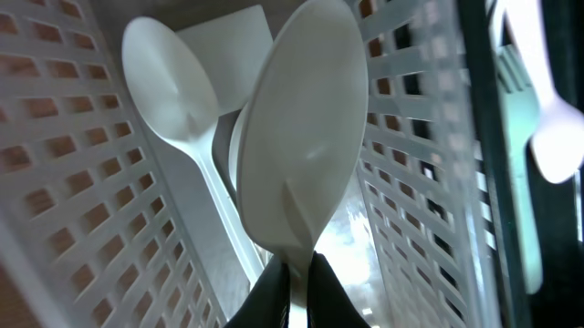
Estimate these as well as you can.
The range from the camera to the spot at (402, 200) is 5.7 inches.
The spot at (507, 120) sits 6.3 inches from the camera.
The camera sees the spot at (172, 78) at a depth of 5.6 inches.
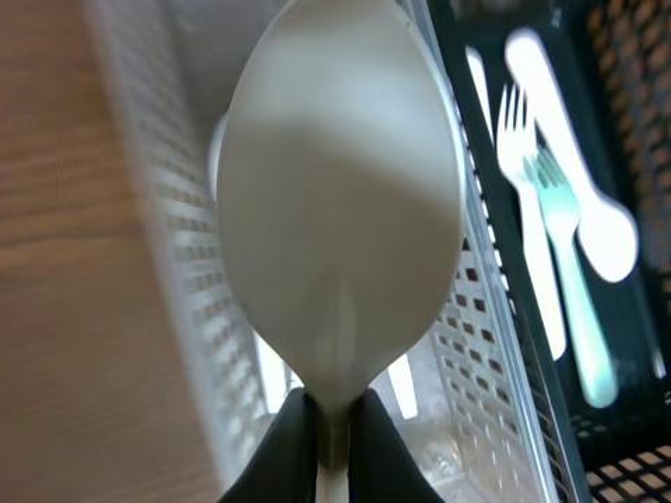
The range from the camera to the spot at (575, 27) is 10.3 inches.
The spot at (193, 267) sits 10.2 inches from the camera.
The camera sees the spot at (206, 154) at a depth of 10.2 inches.
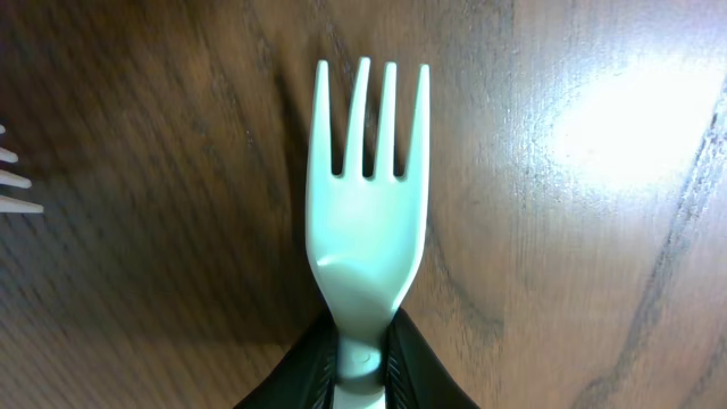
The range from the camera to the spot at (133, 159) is 3.1 inches.
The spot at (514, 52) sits 2.7 inches from the camera.
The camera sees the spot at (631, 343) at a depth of 3.8 inches.
